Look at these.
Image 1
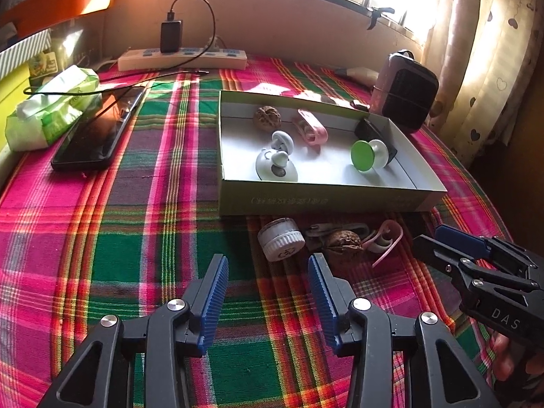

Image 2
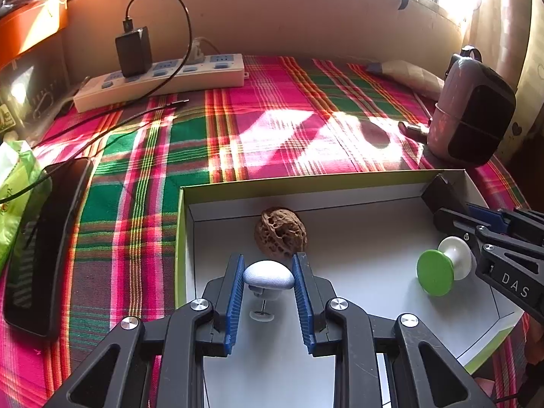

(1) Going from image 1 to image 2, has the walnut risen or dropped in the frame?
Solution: dropped
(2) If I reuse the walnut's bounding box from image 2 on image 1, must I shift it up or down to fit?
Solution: up
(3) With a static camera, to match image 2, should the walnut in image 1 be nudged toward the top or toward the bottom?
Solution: toward the bottom
